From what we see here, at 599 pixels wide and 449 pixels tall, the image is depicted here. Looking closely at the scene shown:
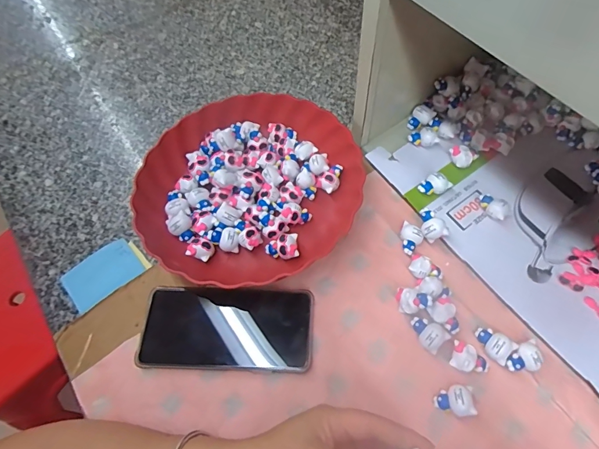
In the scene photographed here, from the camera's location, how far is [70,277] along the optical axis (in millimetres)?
436

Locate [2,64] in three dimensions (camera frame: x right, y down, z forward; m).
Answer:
(-0.429, -0.233, 0.583)

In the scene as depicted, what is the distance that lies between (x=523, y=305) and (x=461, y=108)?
0.772 ft

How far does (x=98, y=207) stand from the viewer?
47.6cm

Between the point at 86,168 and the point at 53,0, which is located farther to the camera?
the point at 53,0

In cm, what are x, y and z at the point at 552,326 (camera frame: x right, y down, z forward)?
(24.3, 9.8, 36.5)

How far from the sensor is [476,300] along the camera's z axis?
1.277 feet

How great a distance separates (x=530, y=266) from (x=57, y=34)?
0.729 m

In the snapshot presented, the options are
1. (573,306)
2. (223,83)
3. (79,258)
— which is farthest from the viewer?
(223,83)

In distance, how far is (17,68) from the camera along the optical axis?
1.901ft

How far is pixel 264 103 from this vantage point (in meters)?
0.484

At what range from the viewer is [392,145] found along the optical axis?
46.4 centimetres

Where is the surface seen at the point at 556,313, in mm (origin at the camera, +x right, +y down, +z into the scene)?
(251, 87, 370)

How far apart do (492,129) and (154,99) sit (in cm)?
44.6

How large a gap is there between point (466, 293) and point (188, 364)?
28.2 centimetres

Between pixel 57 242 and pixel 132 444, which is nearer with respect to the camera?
pixel 132 444

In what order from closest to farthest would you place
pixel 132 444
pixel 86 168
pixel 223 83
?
pixel 132 444 → pixel 86 168 → pixel 223 83

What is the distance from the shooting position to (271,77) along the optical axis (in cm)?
55.2

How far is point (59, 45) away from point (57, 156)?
21.4 centimetres

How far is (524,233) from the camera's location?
1.338 feet

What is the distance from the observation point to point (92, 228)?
18.25 inches

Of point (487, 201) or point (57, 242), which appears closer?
point (487, 201)

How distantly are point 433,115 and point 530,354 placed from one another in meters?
0.279
